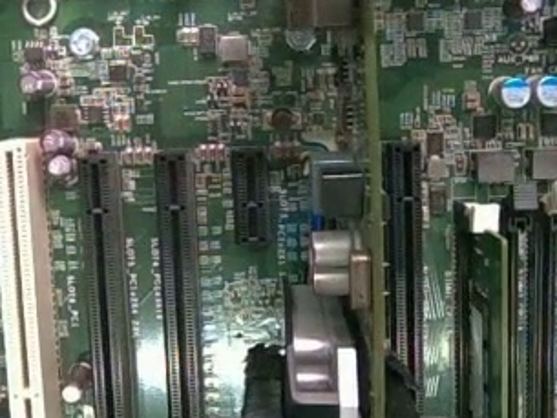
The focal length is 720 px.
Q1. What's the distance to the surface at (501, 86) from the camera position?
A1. About 18.7 cm.

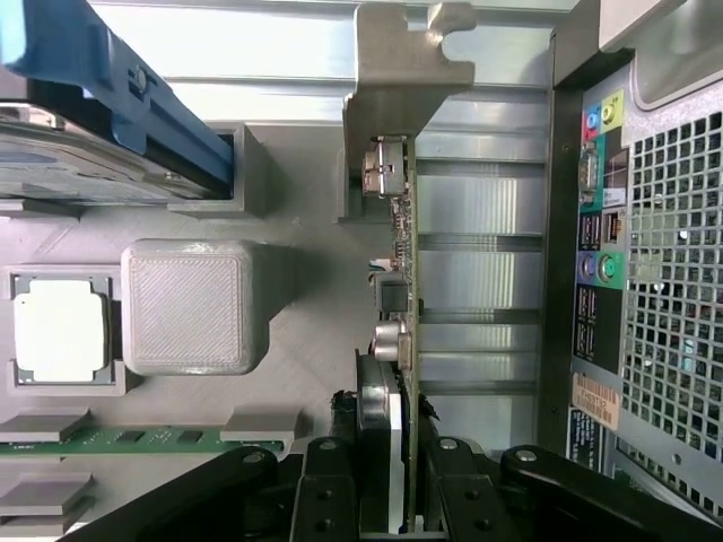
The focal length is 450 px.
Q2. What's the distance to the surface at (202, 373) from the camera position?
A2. About 9.2 cm.

